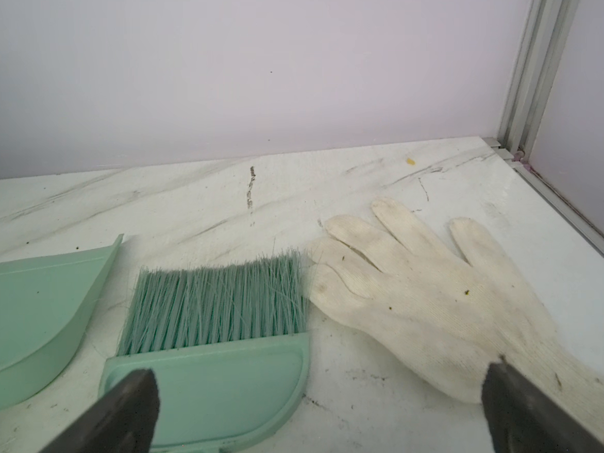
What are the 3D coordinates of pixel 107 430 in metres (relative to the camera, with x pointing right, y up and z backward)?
(-0.042, -0.041, -0.082)

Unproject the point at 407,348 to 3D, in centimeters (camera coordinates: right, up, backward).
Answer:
(6.2, -6.4, -20.7)

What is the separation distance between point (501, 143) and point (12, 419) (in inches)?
20.50

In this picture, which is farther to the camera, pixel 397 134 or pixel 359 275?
pixel 397 134

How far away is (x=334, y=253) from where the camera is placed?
0.278 m

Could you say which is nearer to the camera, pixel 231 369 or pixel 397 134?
pixel 231 369

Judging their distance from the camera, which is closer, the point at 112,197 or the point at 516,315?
the point at 516,315

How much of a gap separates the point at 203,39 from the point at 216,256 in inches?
8.54

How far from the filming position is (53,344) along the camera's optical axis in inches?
8.44

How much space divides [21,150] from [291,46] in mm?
331

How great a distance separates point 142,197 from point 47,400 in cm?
18.4

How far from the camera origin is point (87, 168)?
42.8 centimetres

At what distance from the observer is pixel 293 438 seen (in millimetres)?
194

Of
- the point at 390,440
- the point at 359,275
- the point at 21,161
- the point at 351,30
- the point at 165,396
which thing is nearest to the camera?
the point at 390,440

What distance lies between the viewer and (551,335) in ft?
0.700

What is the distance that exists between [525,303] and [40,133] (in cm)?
49.9

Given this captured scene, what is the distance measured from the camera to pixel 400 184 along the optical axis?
0.346 meters

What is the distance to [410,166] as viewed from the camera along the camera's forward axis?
14.46 inches

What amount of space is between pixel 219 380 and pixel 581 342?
221mm

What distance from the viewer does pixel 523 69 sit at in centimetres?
37.8

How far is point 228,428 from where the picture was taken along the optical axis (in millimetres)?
199

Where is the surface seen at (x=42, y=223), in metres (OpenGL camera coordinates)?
(-0.240, 0.004, -0.335)

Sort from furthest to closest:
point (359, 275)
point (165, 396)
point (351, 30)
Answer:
1. point (351, 30)
2. point (359, 275)
3. point (165, 396)
